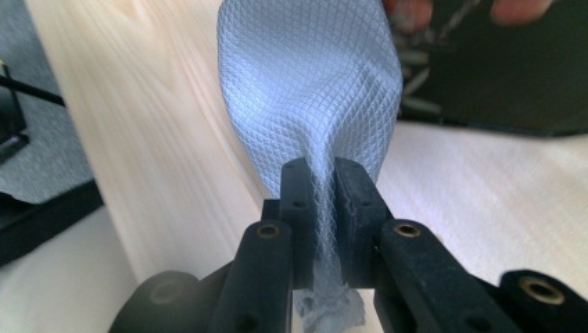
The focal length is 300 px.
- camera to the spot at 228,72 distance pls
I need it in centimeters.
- Its depth is about 11.2 cm.
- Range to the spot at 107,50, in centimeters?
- I'd say 21.4 cm.
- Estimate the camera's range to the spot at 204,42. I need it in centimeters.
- That's 20.3 cm.
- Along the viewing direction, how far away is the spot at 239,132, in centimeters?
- Somewhere near 11.2 cm.
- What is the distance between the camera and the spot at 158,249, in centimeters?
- Its depth is about 17.4 cm.
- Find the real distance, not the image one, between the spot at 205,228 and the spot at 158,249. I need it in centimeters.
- It's about 3.1 cm.
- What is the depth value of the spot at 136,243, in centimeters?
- It's about 17.7 cm away.
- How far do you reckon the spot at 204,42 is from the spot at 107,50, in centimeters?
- 7.4 cm
